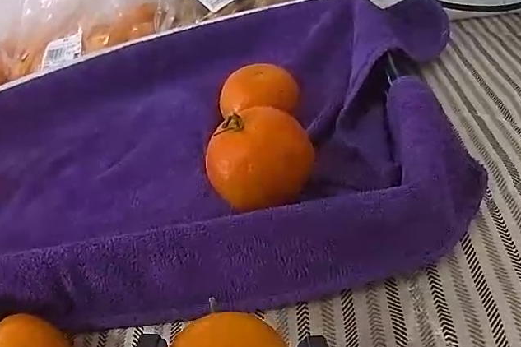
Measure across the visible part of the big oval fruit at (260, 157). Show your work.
Real size ≈ 4.2 cm
Endpoints: (206, 171), (312, 144)
Size in the image = sqrt((312 - 206)^2 + (171 - 144)^2) = 109 px
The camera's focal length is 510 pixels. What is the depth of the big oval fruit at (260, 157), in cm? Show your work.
Distance from the camera = focal length * real size / size in the image = 510 * 4.2 / 109 = 19.7 cm
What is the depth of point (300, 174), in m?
0.188
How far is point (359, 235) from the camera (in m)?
0.156
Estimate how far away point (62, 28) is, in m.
0.443
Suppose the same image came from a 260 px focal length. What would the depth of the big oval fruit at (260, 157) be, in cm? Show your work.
Distance from the camera = focal length * real size / size in the image = 260 * 4.2 / 109 = 10.0 cm
